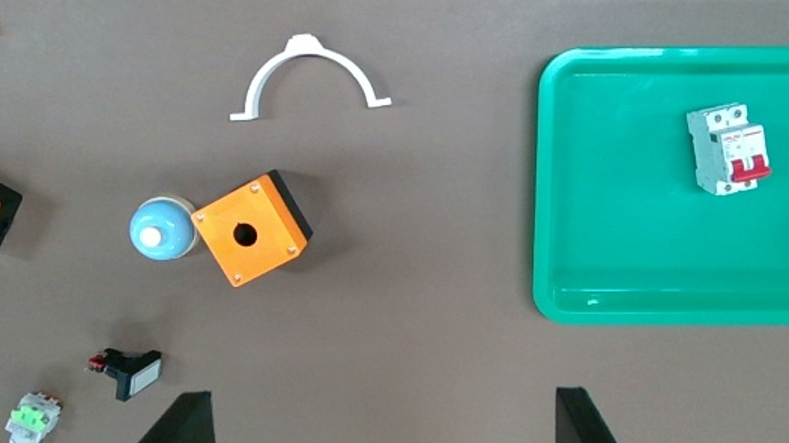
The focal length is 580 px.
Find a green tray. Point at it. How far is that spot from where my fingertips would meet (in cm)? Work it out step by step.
Where the fingertips would meet: pixel (384, 400), depth ≈ 16.4 cm
Green tray: pixel (634, 247), depth ≈ 57.8 cm
Forward = object depth − fingertip depth = 57.8 − 16.4 = 41.4 cm
Right of the fingertips ≈ 22.2 cm
Down from the fingertips ≈ -0.2 cm
Distance = √(forward² + right² + down²) = √(41.4² + 22.2² + (-0.2)²) = 47.0 cm
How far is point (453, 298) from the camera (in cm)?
59.5
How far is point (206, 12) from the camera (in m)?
0.544
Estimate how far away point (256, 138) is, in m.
0.567
